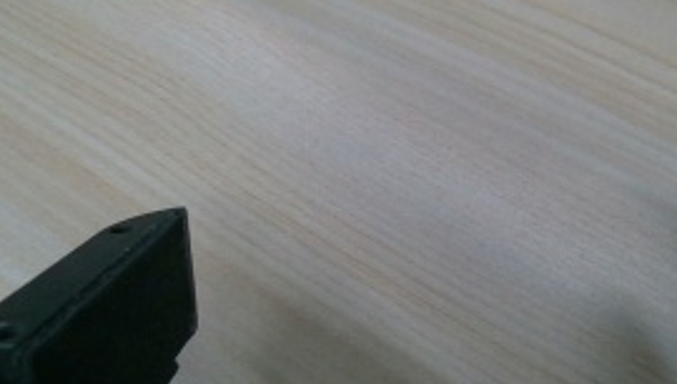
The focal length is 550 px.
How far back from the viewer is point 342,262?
11.5 centimetres

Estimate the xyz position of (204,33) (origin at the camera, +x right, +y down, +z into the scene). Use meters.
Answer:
(-0.033, -0.039, 0.140)

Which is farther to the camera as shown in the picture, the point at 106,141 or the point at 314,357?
the point at 106,141

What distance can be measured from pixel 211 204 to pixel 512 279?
0.218ft

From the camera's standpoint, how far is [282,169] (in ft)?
0.408

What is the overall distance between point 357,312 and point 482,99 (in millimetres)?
57

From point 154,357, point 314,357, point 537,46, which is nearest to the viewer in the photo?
point 154,357

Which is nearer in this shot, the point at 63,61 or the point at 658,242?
the point at 658,242

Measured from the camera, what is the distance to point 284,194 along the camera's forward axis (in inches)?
4.81

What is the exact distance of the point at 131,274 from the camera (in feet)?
0.234

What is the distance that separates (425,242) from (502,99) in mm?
40

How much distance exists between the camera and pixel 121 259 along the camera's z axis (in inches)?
2.82

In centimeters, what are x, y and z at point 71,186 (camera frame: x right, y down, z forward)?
(-5.9, -0.1, 12.8)

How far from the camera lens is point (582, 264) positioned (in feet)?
0.360

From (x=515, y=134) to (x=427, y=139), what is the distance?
0.020m

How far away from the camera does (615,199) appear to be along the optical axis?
114 millimetres

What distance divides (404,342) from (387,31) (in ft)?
0.247

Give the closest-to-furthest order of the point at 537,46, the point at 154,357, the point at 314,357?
1. the point at 154,357
2. the point at 314,357
3. the point at 537,46

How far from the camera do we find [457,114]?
12.5 centimetres

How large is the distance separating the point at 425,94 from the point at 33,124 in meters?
0.092

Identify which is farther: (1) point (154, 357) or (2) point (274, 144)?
(2) point (274, 144)

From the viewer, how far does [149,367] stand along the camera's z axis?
0.076 metres

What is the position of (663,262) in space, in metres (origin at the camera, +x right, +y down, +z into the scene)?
(0.069, 0.015, 0.108)
